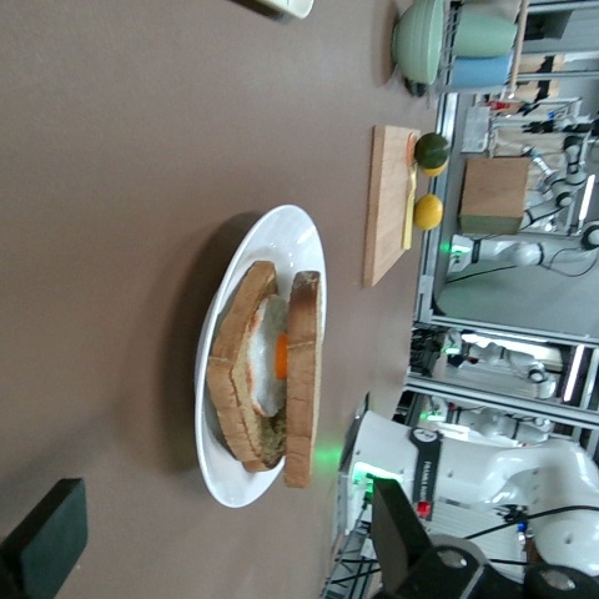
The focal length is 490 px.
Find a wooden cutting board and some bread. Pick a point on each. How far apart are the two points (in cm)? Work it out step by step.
Wooden cutting board: pixel (388, 211), depth ≈ 78.8 cm
Bread: pixel (305, 318), depth ≈ 31.1 cm
Gap in the image plane ≈ 24.2 cm
Depth gap = 78.8 - 31.1 = 47.7 cm
Total distance = √(gap in the image plane² + depth gap²) = √(24.2² + 47.7²) = 53.5 cm
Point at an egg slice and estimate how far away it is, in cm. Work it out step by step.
Position in the image: (270, 321)
Edges: (265, 416), (269, 296)
Size in pixels = √((269 - 265)² + (416 - 296)²) = 120 px
Real size ≈ 8.6 cm
Depth = focal length × real size / size in pixels = 490 × 8.6 / 120 = 35.1 cm
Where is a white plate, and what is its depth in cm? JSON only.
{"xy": [283, 237], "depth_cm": 36.7}
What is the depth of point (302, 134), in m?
0.438
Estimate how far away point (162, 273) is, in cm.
27.5
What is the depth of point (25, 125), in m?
0.182
